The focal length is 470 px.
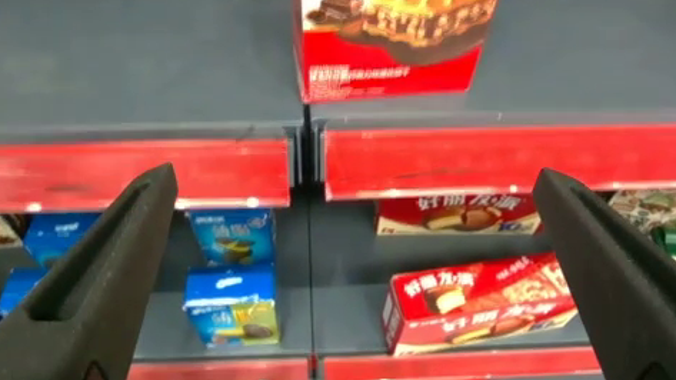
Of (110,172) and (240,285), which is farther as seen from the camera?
(240,285)

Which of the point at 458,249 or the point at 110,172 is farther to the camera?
the point at 458,249

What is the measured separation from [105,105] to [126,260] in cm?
21.0

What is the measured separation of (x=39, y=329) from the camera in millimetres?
72

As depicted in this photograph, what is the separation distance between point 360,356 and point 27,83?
0.490 m

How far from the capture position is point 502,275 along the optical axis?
0.565 m

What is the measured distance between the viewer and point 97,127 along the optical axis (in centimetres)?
25.6

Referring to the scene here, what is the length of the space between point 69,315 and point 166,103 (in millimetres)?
211

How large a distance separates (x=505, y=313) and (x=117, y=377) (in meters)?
0.539

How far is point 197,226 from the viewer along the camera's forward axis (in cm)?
57.2

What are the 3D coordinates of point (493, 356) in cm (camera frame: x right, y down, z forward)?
(20.5, 22.0, 61.7)

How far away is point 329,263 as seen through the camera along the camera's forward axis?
2.264 ft

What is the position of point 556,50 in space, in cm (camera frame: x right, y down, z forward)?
(14.0, -8.9, 30.2)

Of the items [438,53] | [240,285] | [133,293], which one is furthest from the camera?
[240,285]

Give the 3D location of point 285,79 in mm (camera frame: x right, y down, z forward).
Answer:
(-32, -67, 283)

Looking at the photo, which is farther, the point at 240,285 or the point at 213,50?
the point at 240,285

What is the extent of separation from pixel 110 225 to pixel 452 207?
24.07 inches

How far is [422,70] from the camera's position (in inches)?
10.17

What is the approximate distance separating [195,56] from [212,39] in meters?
0.020

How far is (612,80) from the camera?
0.286m

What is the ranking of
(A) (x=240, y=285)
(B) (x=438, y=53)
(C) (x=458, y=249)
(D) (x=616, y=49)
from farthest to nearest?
(C) (x=458, y=249)
(A) (x=240, y=285)
(D) (x=616, y=49)
(B) (x=438, y=53)

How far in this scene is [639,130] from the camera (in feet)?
0.881

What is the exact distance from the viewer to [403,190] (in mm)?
279
